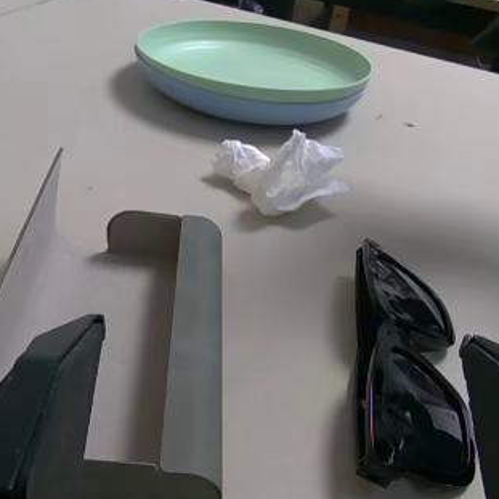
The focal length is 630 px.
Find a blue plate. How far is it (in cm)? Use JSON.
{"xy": [251, 111], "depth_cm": 44.9}
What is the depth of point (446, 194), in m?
0.432
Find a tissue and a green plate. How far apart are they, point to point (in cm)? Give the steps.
Tissue: pixel (283, 180), depth ≈ 36.3 cm
Green plate: pixel (247, 60), depth ≈ 56.2 cm
Difference in the image plane ≈ 15.3 cm
Depth difference = 56.2 - 36.3 = 19.9 cm
Total distance = sqrt(difference in the image plane^2 + depth difference^2) = sqrt(15.3^2 + 19.9^2) = 25.1 cm
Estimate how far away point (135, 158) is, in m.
0.408
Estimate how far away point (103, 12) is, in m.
0.639
